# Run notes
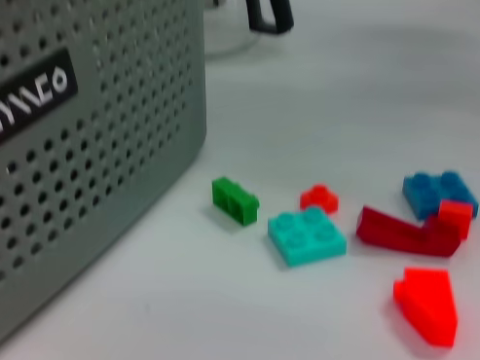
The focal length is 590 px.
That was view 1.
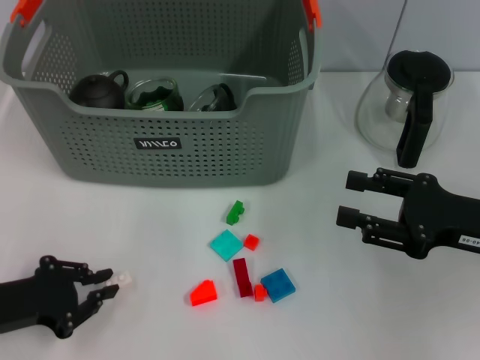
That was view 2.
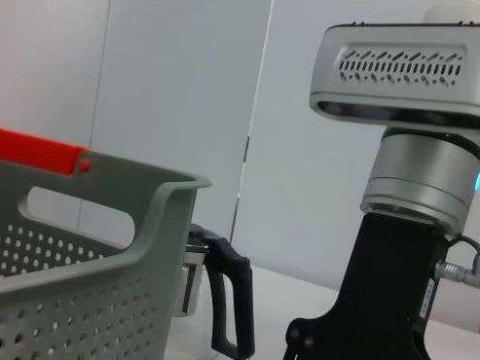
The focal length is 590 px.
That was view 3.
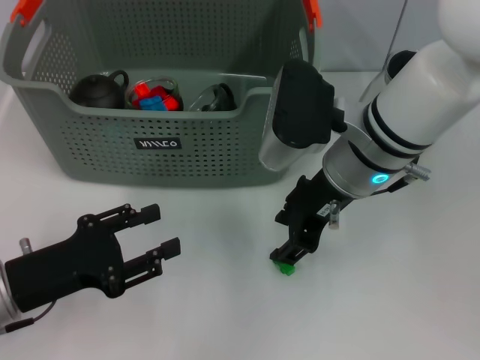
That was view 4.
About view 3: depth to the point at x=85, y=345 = 0.284 metres
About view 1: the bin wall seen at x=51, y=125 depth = 0.249 metres
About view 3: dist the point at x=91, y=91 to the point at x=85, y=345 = 0.391 metres
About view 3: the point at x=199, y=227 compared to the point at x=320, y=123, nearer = The point at x=199, y=227
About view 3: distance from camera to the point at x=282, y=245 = 0.968 metres
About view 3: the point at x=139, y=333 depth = 0.332 metres
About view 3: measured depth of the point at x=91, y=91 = 0.625 metres
